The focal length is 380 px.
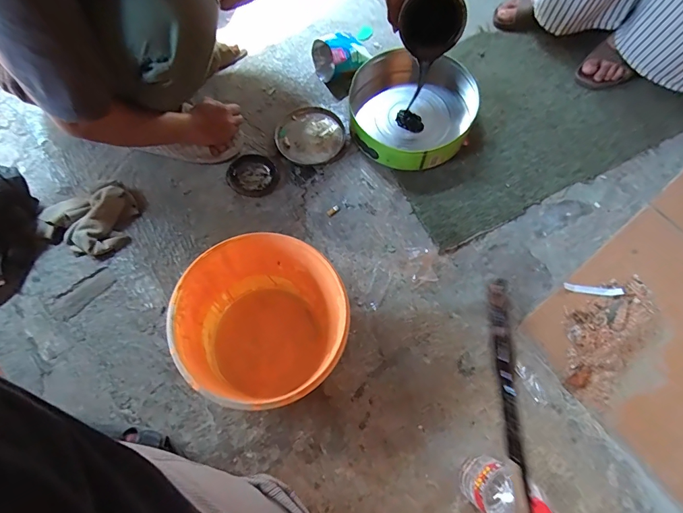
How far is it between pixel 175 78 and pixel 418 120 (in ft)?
1.67

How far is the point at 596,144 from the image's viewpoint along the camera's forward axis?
0.79 metres

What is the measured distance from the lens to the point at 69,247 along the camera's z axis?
0.67m

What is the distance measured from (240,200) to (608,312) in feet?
2.33

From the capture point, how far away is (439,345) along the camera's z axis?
2.065ft

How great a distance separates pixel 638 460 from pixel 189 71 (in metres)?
0.88

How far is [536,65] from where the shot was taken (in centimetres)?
86.5

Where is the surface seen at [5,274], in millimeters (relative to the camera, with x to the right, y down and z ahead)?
(-570, 30, 640)

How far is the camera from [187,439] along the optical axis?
1.935 ft

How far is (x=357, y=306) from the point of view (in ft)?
2.31

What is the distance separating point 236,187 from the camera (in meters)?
0.76

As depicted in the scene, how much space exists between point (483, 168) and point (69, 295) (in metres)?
0.81

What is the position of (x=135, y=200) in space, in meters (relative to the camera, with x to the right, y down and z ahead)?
(-0.384, -0.105, 0.705)

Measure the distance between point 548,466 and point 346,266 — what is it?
45.4cm

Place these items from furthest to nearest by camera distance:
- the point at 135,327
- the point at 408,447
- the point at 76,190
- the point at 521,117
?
the point at 521,117
the point at 76,190
the point at 135,327
the point at 408,447

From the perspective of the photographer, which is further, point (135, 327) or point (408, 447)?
point (135, 327)

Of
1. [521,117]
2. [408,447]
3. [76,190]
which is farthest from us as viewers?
[521,117]

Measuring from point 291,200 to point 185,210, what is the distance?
0.21 m

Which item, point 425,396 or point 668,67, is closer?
point 425,396

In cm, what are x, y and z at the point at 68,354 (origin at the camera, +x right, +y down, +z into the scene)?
(-45.1, 16.1, 62.4)

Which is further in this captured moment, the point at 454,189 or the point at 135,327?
the point at 454,189

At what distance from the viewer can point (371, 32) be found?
0.92 m

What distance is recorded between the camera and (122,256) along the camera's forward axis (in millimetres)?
681
